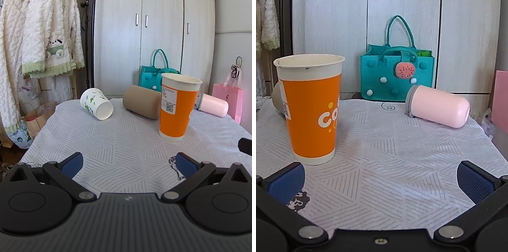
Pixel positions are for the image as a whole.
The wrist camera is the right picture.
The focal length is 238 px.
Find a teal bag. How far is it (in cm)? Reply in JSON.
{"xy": [396, 74], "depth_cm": 93.8}
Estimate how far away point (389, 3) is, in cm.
103.1
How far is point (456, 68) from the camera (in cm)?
118.4
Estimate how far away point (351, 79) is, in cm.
114.9
